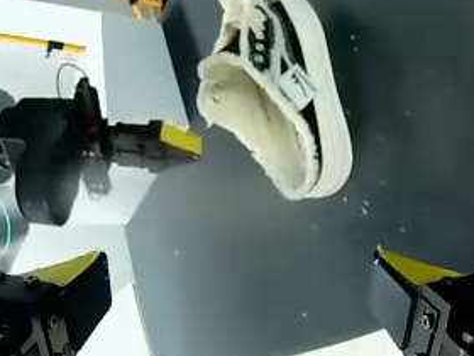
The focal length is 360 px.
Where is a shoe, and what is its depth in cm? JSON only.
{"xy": [268, 90], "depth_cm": 30.2}
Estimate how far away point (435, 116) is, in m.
0.26
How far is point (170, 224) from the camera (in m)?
0.62
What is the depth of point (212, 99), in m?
0.35
